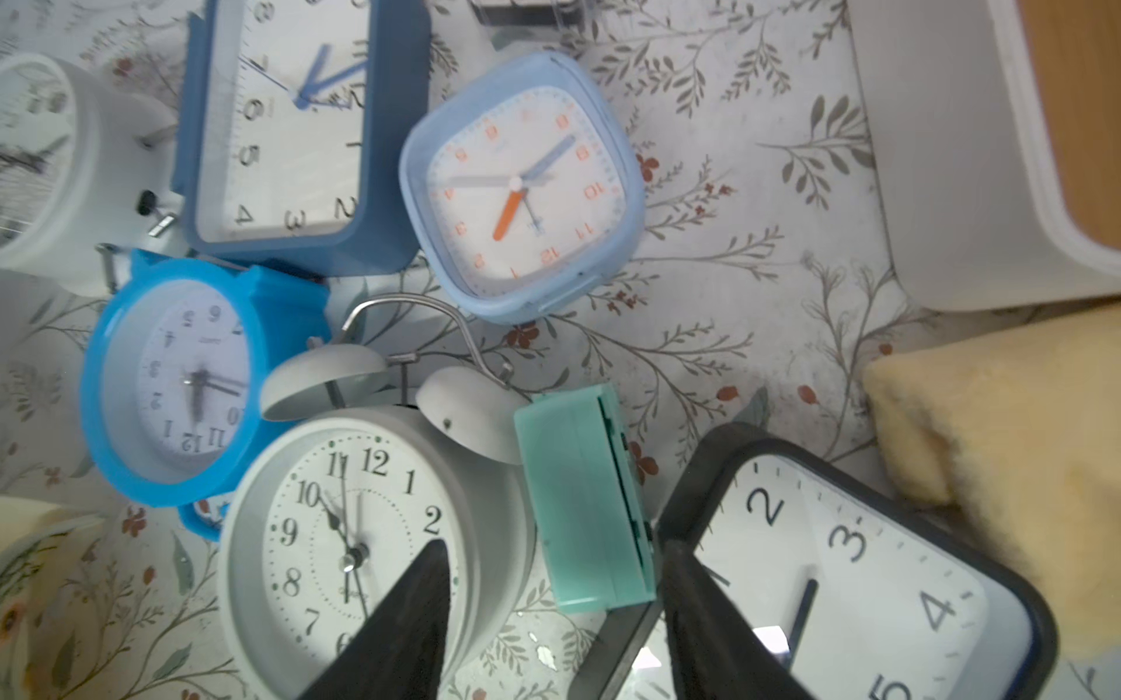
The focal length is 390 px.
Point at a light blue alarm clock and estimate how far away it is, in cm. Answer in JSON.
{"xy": [200, 326], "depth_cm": 19.1}
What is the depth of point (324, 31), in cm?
19.0
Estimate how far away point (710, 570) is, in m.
0.132
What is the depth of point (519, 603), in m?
0.176
